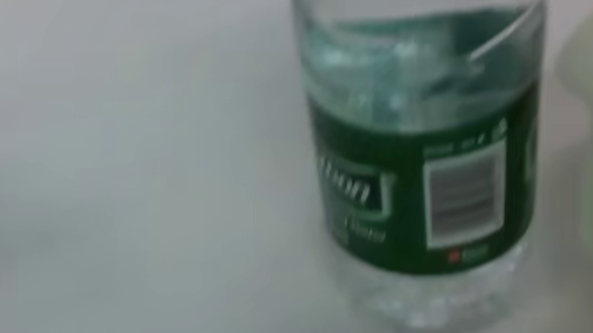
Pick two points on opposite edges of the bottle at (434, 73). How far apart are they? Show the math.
True size ≈ 5.4 cm
Edge pixels: (303, 73), (539, 73)
Size in pixels = 539 - 303 = 236 px
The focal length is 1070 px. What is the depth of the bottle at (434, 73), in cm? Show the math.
Distance from the camera = focal length * true size / size in pixels = 1070 * 5.4 / 236 = 24.5 cm
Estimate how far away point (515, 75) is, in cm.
24.5
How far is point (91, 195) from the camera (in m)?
0.385
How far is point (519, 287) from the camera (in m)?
0.317
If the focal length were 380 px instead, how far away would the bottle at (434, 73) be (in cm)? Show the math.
Distance from the camera = focal length * true size / size in pixels = 380 * 5.4 / 236 = 8.7 cm
